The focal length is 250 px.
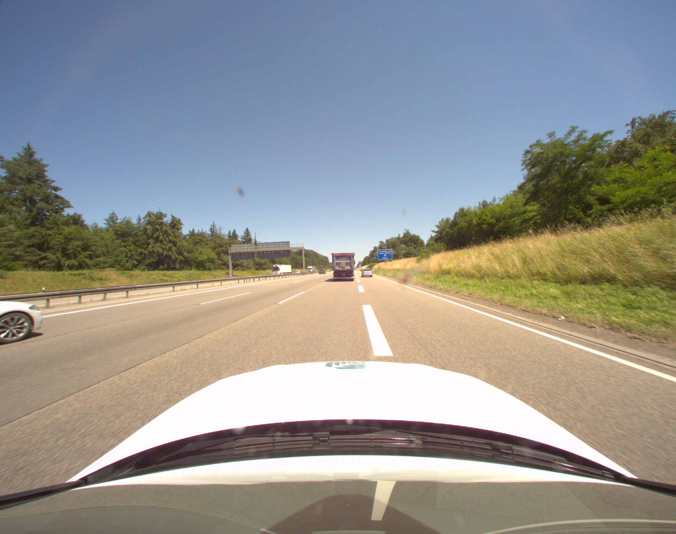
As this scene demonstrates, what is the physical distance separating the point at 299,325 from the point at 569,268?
31.8ft

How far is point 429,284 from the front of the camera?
18.3m

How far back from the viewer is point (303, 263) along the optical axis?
232 feet

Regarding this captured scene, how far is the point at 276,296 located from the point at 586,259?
14.0 meters

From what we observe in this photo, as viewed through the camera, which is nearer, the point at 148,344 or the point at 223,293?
the point at 148,344

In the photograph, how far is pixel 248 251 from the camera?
234ft

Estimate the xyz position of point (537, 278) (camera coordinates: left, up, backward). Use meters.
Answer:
(-7.98, -0.51, -10.37)

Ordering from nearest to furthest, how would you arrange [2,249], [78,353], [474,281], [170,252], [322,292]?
[78,353] < [474,281] < [322,292] < [2,249] < [170,252]

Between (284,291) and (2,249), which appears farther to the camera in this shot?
(2,249)

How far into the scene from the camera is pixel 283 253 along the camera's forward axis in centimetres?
7231

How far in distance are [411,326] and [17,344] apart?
8925 mm

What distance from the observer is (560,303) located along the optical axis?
24.7ft

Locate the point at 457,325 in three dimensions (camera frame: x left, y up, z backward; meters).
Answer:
(-2.97, -1.53, -6.55)

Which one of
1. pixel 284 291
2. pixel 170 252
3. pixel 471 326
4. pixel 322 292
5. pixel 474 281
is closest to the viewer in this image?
pixel 471 326

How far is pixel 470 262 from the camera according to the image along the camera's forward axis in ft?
57.0

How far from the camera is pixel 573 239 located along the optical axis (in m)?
10.4

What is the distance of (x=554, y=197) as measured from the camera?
25.2 metres

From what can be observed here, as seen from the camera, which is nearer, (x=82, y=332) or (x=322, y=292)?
(x=82, y=332)

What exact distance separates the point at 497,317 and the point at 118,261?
7369 centimetres

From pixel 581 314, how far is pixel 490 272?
25.5 ft

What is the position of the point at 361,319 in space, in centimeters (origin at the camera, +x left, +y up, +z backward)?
(-56, -160, -767)

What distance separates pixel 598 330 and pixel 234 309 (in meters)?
10.7

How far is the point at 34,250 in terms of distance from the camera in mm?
46198
